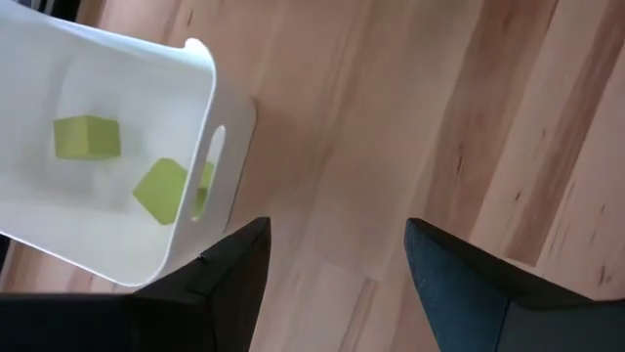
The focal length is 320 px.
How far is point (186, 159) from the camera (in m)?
0.24
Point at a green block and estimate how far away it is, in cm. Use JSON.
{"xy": [85, 133], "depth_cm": 23.3}
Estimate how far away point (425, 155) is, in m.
0.22
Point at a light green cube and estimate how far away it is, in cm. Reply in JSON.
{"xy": [157, 192], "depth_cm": 24.6}
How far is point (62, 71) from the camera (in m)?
0.27
